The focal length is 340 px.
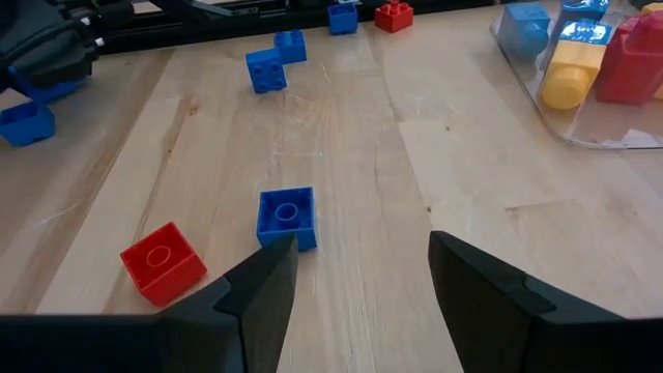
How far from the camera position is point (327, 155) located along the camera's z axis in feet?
0.842

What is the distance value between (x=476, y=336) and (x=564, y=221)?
0.520 ft

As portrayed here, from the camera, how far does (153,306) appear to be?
7.30 inches

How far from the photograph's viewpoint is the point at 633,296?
0.165 metres

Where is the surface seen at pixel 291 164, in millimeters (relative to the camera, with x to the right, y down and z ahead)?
(-31, -18, 254)

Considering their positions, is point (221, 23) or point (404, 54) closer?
point (404, 54)

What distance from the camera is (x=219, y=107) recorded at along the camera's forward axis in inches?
12.50

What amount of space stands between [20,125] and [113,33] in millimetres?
189

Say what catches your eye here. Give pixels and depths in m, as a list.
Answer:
- small blue block (285, 217): 0.200 m
- red block (161, 262): 0.187 m

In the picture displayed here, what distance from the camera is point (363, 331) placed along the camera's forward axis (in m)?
0.166

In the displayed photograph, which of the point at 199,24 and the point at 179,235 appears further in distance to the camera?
the point at 199,24

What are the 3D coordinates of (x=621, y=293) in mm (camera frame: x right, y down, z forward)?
(144, 53, 166)

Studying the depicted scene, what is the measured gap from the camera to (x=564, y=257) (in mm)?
182

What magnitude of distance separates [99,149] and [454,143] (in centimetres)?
29.7

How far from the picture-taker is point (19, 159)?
0.291 meters

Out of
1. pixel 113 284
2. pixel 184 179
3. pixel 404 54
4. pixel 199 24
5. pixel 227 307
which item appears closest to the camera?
pixel 227 307

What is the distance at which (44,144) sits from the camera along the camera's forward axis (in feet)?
0.993

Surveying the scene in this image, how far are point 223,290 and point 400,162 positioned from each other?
196 millimetres
